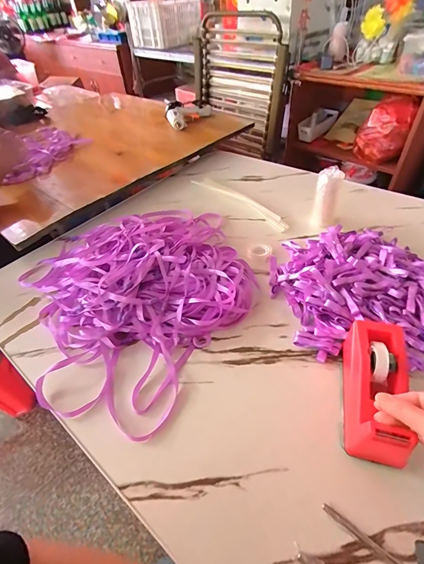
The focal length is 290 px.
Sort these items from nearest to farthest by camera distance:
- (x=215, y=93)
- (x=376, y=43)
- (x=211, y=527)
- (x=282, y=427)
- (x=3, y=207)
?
1. (x=211, y=527)
2. (x=282, y=427)
3. (x=3, y=207)
4. (x=376, y=43)
5. (x=215, y=93)

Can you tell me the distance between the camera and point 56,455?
1.022m

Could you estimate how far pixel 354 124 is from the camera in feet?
5.279

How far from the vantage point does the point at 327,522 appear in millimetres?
298

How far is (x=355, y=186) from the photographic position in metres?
0.733

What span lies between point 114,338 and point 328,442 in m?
0.328

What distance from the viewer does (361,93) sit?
5.445 ft

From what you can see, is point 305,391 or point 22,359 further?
point 22,359

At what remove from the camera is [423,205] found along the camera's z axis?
2.178 ft

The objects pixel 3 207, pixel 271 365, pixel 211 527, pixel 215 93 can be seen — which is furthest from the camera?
pixel 215 93

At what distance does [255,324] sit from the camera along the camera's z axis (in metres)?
0.473

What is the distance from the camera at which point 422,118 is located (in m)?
1.219

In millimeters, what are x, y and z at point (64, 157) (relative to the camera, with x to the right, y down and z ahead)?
(-468, -394, 932)

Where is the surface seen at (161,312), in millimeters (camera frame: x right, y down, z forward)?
(-80, 49, 461)

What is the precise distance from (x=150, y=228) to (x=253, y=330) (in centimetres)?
30.2

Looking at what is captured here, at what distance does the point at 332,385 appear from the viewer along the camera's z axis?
396 mm

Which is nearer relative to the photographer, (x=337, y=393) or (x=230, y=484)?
(x=230, y=484)

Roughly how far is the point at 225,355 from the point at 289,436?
134mm

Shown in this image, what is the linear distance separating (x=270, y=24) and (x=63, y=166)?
1.239 m

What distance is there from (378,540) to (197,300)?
13.32 inches

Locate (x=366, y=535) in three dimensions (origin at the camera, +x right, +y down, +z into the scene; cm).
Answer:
(15.2, 24.9, 28.9)

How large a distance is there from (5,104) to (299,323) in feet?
4.612
